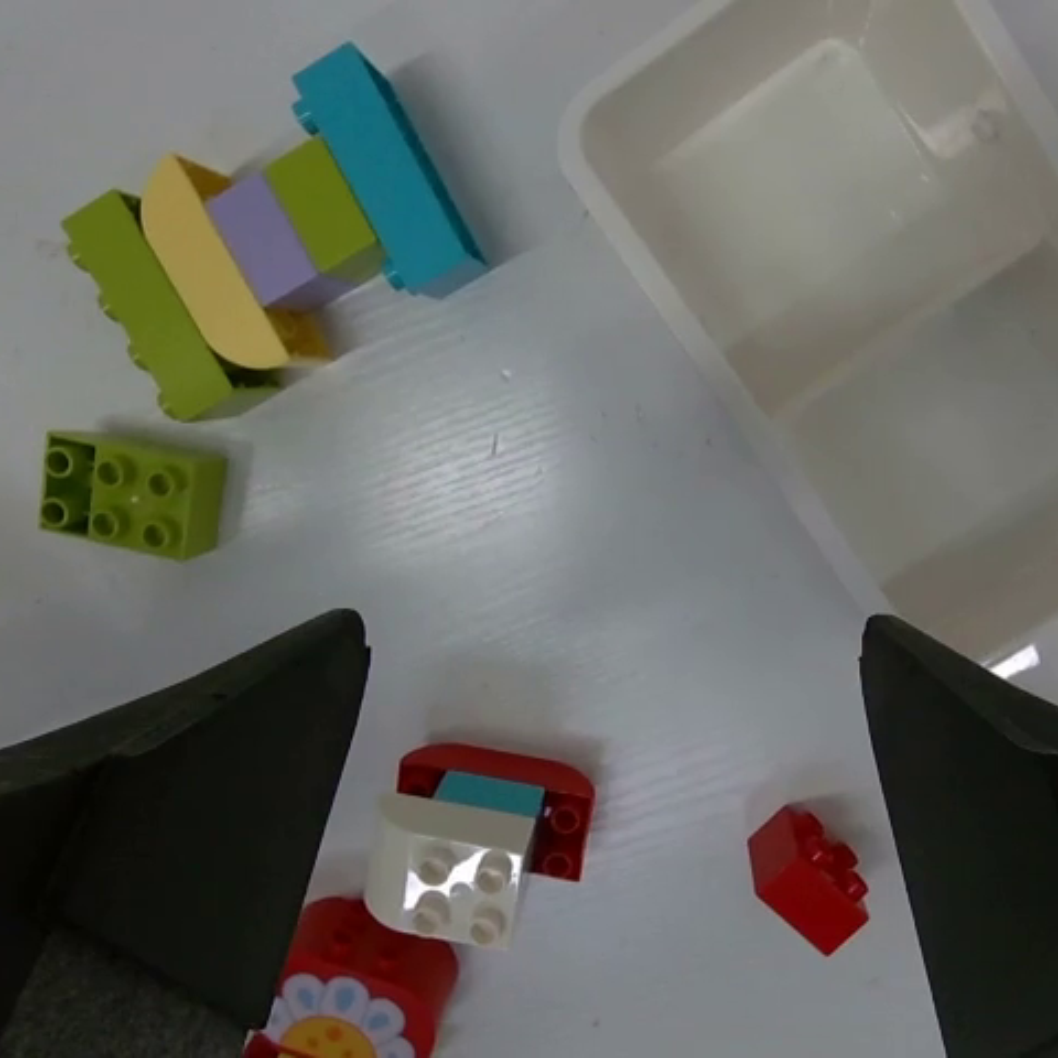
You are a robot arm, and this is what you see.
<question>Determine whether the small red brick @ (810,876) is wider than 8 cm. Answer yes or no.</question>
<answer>no</answer>
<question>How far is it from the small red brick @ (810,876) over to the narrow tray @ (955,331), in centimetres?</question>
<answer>about 17.0 cm</answer>
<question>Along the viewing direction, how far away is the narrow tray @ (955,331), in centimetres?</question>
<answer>about 25.7 cm</answer>
